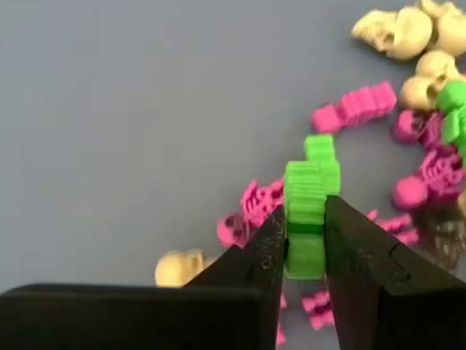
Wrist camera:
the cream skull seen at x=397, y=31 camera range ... 159 millimetres.
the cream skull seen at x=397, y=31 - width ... 30 millimetres.
